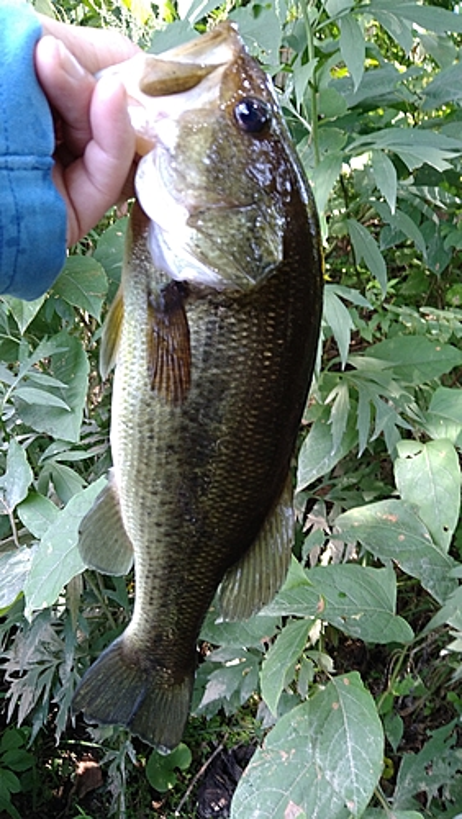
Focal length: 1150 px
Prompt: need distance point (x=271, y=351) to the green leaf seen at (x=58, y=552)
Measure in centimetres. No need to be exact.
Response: 21

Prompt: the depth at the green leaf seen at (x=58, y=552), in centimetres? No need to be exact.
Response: 66

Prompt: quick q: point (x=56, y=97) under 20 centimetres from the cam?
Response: no

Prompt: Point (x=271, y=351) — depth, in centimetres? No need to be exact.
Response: 52

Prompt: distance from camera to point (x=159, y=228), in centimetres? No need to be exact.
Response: 52

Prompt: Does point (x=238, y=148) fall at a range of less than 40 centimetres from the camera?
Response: no

